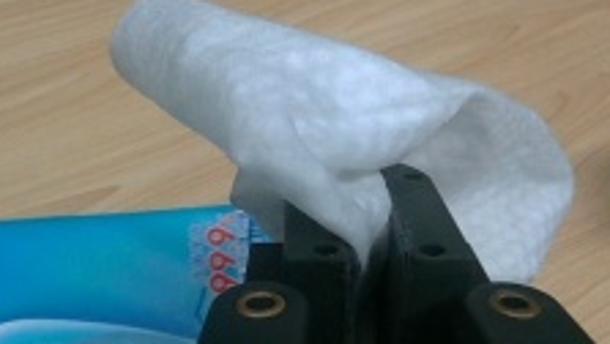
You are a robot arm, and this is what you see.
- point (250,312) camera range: 0.071m
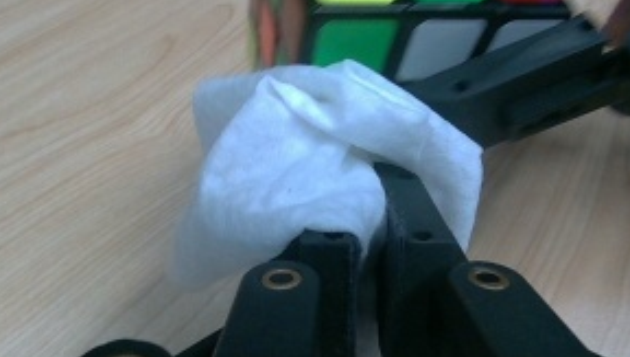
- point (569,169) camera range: 0.219m
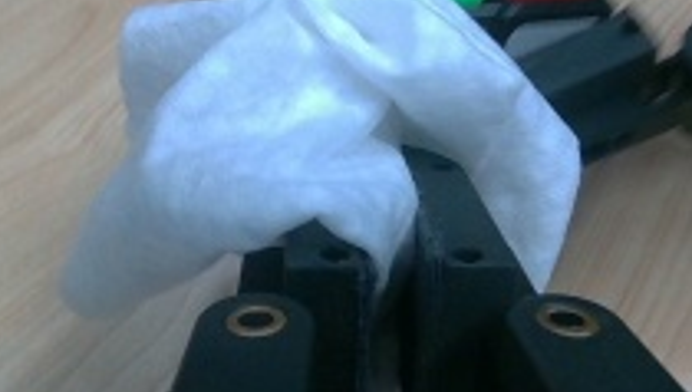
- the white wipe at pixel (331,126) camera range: 0.095m
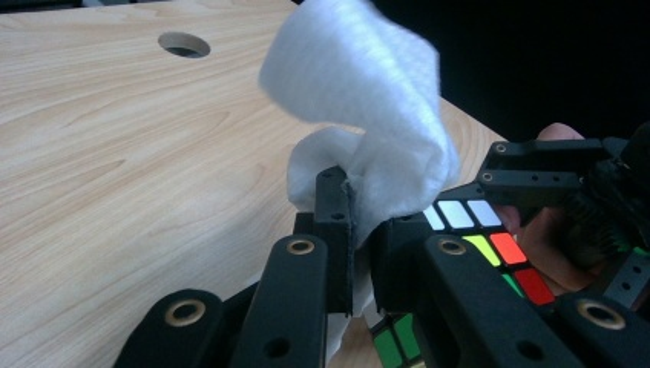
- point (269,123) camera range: 0.299m
